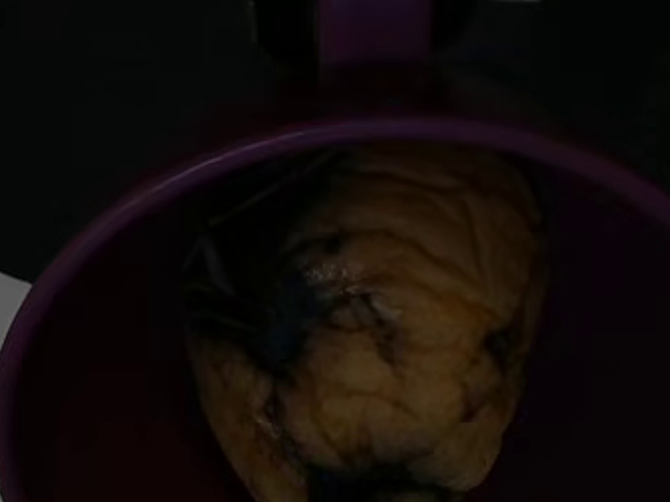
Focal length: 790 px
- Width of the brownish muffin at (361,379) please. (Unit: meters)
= 0.055
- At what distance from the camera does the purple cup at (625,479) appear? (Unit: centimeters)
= 11.8
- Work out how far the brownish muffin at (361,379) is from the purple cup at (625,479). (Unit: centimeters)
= 5.0
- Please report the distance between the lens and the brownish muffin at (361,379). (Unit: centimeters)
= 10.2
